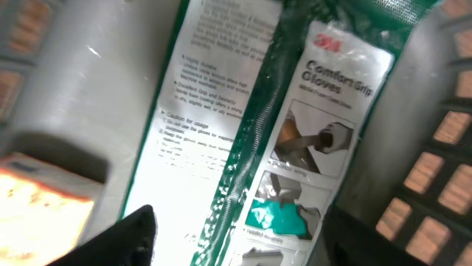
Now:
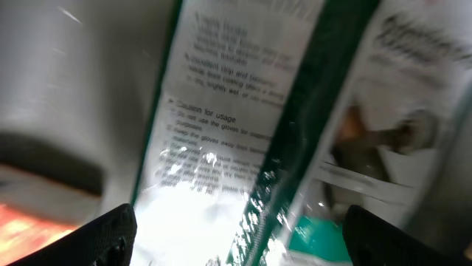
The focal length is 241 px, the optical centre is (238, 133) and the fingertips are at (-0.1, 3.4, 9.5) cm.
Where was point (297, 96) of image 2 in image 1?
[251, 111]
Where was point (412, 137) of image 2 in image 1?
[332, 140]
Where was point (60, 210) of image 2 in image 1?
[76, 190]
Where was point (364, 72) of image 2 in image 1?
[296, 96]
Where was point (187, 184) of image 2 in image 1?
[172, 173]
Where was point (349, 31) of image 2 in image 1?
[284, 69]
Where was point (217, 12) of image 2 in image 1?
[197, 54]
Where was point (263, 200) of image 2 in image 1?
[228, 186]
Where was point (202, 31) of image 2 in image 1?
[186, 66]
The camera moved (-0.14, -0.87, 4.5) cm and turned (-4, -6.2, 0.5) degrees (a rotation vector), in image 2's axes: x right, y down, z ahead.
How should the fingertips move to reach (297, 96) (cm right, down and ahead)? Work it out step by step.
In image 1: (251, 111)
Lens distortion: small
Without the rotation = (251, 111) rotated by (4, 6.2, -0.5) degrees = (277, 93)
Disparity in x = 277 - 297 = -20 px
Pixels from centre = 277 - 238 = 39 px
Depth = (focal length · move right - pixels from centre · move ahead) / disparity = (241 · (-0.14) - 39 · 4.5) / (-20) = (-33.74 - 175.5) / (-20) = -209.24 / (-20) = 10.5 cm
Right of the camera = (x - centre x) · depth / focal length = (297 - 238) · 10.5 / 241 = 2.6 cm
Down from the camera = (y - centre y) · depth / focal length = (96 - 133) · 10.5 / 241 = -1.6 cm
Offset = (right, down, depth) - fingertips = (2.6, -1.6, 10.5) - (-0.1, 3.4, 9.5) = (2.7, -5.0, 1.0) cm
If I closed now, would that point be between the fingertips? no
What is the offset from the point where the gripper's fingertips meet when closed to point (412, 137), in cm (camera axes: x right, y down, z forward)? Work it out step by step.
In image 1: (332, 140)
Lens distortion: small
Without the rotation = (332, 140) rotated by (4, 6.2, -0.5) degrees = (364, 122)
Disparity in x = 364 - 412 = -48 px
Pixels from centre = 364 - 238 = 126 px
Depth = (focal length · move right - pixels from centre · move ahead) / disparity = (241 · (-0.14) - 126 · 4.5) / (-48) = (-33.74 - 567) / (-48) = -600.74 / (-48) = 12.5 cm
Right of the camera ≈ 9.2 cm
Down from the camera ≈ 0.2 cm
Offset = (right, down, depth) - fingertips = (9.2, 0.2, 12.5) - (-0.1, 3.4, 9.5) = (9.3, -3.2, 3.0) cm
If I closed now, would that point be between the fingertips? no
